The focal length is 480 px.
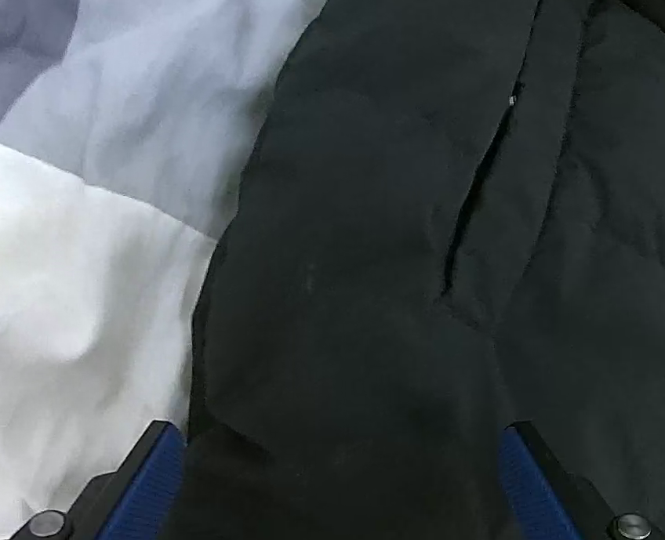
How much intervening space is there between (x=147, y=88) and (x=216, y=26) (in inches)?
1.94

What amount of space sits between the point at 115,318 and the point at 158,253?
36 millimetres

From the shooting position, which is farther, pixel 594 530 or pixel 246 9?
pixel 246 9

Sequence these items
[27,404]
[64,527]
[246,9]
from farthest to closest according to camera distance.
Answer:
1. [246,9]
2. [27,404]
3. [64,527]

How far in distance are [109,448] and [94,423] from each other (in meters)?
0.014

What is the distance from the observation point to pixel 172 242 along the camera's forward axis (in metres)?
0.219

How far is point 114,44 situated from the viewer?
209mm

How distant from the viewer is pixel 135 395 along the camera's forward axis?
21.1 cm

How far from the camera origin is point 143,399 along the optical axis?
213mm

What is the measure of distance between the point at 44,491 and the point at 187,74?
21.6cm

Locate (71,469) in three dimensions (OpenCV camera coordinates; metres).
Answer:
(-0.125, 0.093, 0.192)

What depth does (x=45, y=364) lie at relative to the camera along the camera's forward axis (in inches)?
7.45

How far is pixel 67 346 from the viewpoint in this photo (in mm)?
194

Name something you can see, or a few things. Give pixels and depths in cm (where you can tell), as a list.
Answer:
- black jacket [501,269]
- rumpled patchwork quilt [48,96]: 20.0 cm

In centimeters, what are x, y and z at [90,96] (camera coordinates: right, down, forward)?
(-11.9, -8.7, 20.7)

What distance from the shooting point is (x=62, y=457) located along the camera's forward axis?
0.191 metres

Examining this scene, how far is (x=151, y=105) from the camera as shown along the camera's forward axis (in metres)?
0.215

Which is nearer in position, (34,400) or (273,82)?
(34,400)
